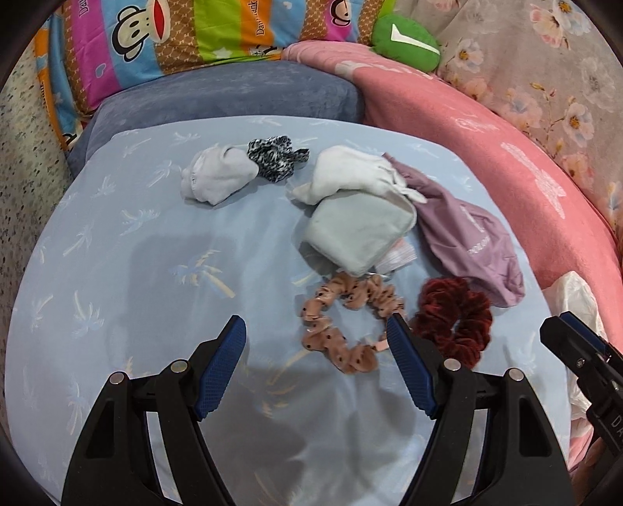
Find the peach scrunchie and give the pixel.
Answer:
[343, 323]

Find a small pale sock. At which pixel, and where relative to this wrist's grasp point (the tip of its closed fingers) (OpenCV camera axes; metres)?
(218, 177), offset (-0.082, -0.099, 0.050)

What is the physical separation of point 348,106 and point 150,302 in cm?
66.5

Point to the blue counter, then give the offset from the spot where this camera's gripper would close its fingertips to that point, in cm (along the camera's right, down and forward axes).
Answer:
(117, 273), offset (-16.9, -1.9, 2.0)

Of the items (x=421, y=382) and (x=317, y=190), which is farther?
(x=317, y=190)

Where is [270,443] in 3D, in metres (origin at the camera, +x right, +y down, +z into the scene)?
(-0.028, 0.113, 0.108)

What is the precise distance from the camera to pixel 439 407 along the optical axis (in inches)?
2.26

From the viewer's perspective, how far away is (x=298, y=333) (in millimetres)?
152

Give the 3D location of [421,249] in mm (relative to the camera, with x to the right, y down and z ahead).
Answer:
(98, -5, 212)

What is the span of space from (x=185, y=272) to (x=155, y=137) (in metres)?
0.266

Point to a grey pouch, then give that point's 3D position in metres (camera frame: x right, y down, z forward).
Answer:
(358, 230), at (0.030, -0.018, 0.170)

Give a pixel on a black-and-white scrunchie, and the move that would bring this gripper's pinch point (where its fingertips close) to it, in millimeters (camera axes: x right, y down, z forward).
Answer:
(275, 156), offset (-38, -125, 73)

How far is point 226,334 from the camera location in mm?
96

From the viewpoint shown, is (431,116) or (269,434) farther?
(431,116)

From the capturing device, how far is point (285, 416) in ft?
0.395

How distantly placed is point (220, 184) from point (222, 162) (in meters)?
0.019

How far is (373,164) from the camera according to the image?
0.633 ft

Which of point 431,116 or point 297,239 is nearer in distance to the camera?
point 297,239

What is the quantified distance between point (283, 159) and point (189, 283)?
5.45 inches

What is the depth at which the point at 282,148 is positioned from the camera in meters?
0.251

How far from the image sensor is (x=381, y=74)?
1.651 ft

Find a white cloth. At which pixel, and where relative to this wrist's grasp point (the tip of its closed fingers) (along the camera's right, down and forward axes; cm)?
(351, 173), offset (2.7, -9.9, 5.1)

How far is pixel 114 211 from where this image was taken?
7.26 inches
